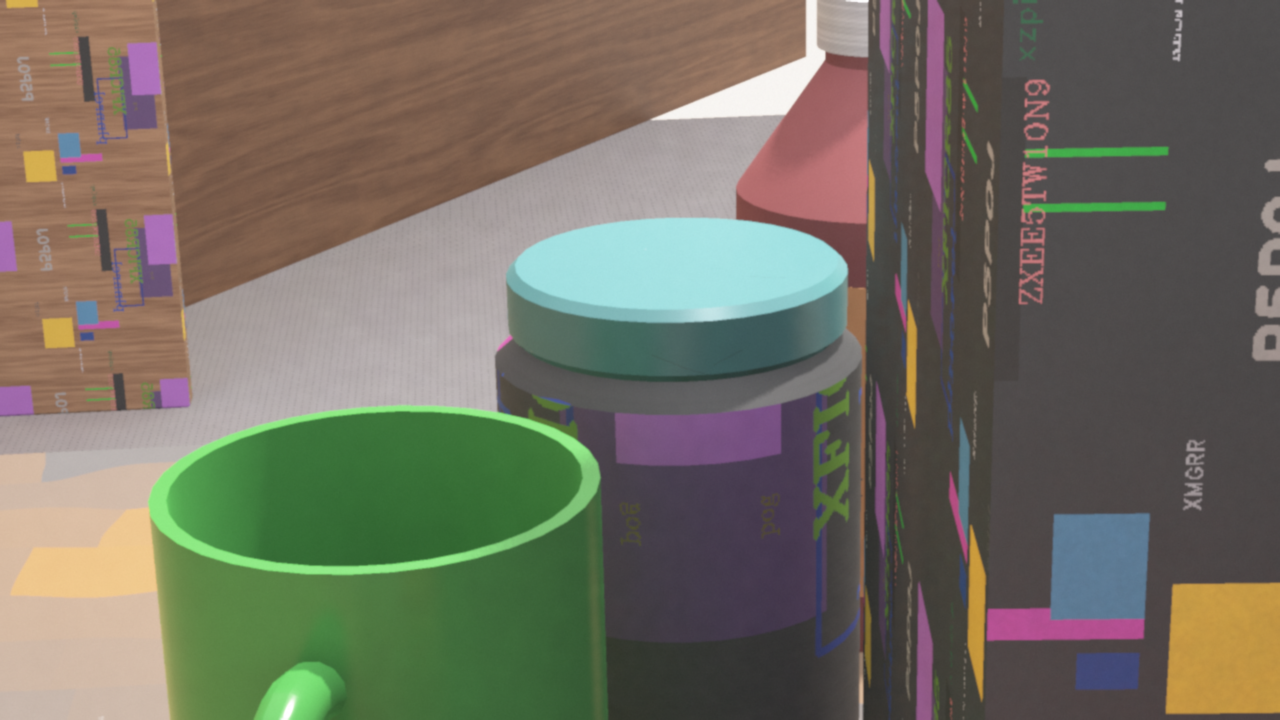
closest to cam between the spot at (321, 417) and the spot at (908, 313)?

spot at (908, 313)

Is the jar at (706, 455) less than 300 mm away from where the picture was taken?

No

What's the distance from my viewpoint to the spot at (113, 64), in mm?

3131

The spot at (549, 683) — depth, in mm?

383

